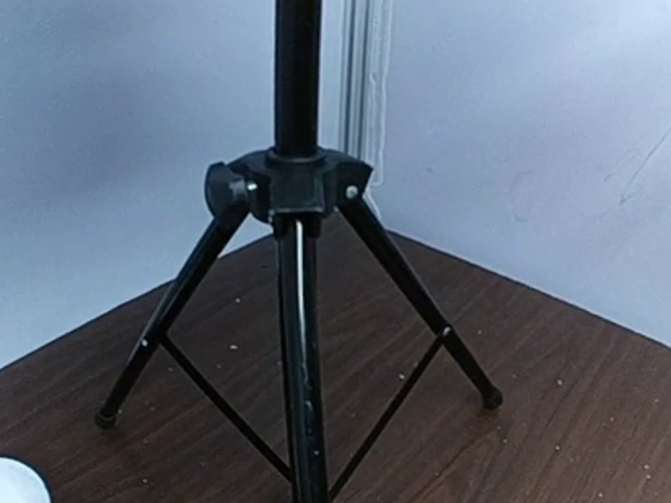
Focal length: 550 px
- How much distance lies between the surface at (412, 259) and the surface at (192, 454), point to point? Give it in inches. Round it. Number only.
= 16
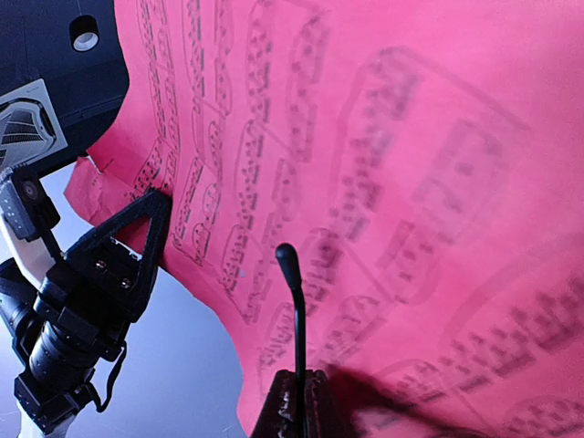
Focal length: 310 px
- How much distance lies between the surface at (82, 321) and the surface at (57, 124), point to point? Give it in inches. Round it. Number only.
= 95
